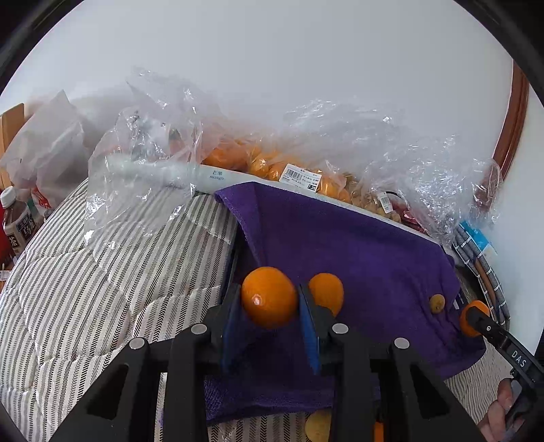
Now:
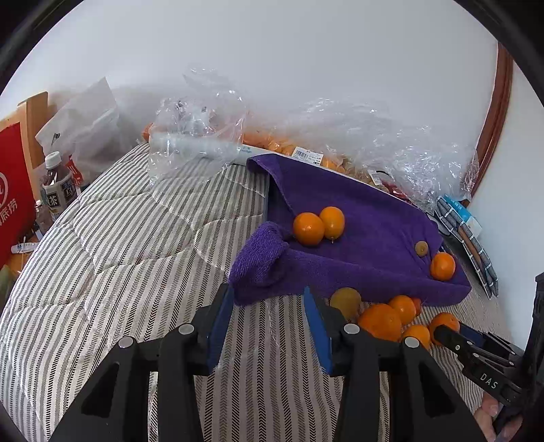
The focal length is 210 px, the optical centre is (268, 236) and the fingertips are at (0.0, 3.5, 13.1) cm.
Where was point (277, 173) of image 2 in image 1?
[248, 217]
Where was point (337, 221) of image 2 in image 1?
[332, 291]
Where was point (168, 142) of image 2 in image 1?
[106, 179]
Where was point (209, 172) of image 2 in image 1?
[166, 212]
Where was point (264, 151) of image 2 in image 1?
[240, 177]
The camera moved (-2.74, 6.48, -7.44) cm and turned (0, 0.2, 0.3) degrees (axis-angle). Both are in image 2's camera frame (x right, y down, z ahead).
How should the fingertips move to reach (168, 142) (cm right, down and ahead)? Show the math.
Match in image 1: (106, 179)
Lens distortion: too large to triangulate
Depth ≈ 22.0 cm
Right of the camera ≈ -12.5 cm
Down from the camera ≈ -11.7 cm
From the fingertips = (right, down, depth) - fingertips = (-12.5, -11.7, 22.0) - (0.0, 3.5, 13.1) = (-12.5, -15.2, 8.9) cm
Would closing now pinch that exact spot? no
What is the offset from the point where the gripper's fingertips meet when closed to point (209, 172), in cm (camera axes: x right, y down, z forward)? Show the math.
Match in image 1: (166, 212)
Lens distortion: too large to triangulate
Depth ≈ 28.5 cm
Right of the camera ≈ -8.6 cm
Down from the camera ≈ -9.2 cm
From the fingertips = (right, down, depth) - fingertips = (-8.6, -9.2, 28.5) - (0.0, 3.5, 13.1) = (-8.6, -12.7, 15.4) cm
Would closing now pinch that exact spot? no
